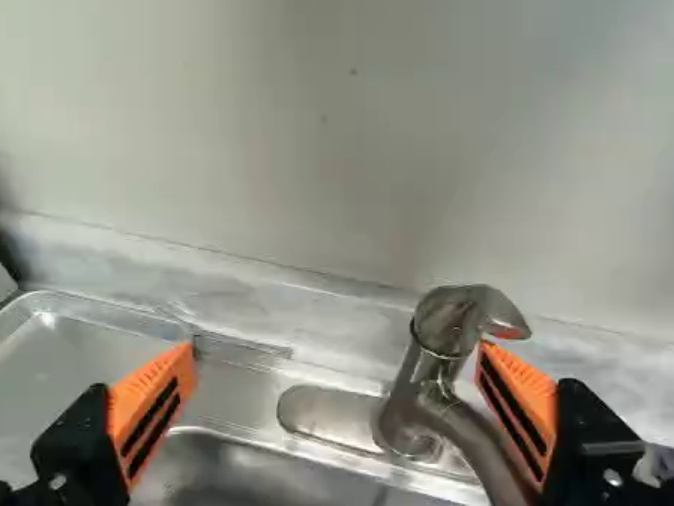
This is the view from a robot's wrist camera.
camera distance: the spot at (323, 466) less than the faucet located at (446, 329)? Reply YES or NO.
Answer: NO
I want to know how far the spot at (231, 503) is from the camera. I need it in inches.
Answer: approx. 15.4 inches
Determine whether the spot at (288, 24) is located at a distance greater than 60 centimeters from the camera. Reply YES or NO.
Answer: NO
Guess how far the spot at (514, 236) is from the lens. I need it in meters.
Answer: approx. 0.319 meters
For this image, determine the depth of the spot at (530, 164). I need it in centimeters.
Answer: approx. 27.9 centimeters
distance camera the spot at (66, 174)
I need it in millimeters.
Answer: approx. 379 millimeters
